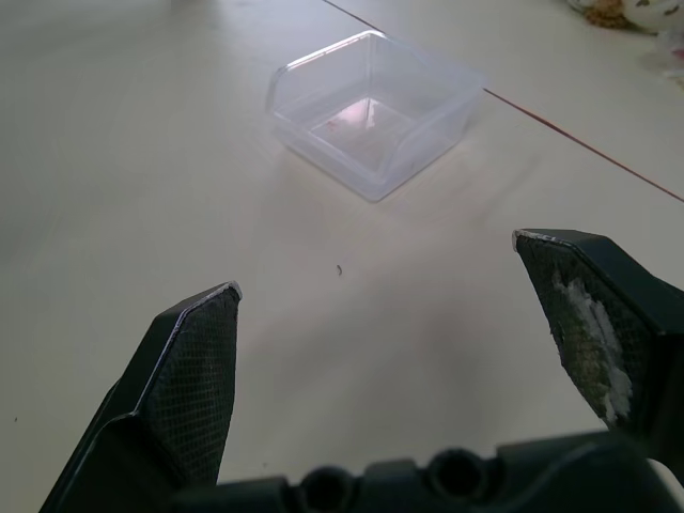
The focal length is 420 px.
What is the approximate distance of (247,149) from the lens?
0.798ft

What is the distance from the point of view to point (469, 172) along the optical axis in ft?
0.787

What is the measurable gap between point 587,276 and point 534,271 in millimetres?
22

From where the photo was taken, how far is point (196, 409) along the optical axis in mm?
72

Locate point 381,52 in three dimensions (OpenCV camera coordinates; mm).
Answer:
(30, -140, 290)

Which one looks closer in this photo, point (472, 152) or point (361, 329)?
point (361, 329)

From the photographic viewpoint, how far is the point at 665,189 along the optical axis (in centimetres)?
23.6

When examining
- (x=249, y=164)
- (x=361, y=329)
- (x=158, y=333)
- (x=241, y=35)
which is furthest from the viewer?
(x=241, y=35)

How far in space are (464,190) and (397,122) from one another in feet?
0.237

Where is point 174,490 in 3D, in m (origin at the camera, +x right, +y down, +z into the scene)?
(-0.025, 0.037, 0.065)

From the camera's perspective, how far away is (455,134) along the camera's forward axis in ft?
0.849

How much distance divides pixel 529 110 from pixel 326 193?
15.5cm

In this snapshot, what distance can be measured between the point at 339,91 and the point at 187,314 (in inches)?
9.26

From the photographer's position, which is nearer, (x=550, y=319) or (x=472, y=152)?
(x=550, y=319)

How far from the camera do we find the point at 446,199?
0.743ft

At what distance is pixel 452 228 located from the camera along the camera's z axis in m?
0.213

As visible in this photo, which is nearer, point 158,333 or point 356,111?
point 158,333

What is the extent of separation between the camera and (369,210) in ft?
0.717

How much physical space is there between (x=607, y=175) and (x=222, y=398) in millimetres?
250

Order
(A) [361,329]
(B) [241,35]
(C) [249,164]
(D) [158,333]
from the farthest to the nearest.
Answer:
(B) [241,35] → (C) [249,164] → (A) [361,329] → (D) [158,333]

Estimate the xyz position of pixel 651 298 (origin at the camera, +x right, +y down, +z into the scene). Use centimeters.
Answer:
(4.6, 0.6, 6.1)

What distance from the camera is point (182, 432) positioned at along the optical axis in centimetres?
6.7

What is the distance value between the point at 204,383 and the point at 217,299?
2.0cm
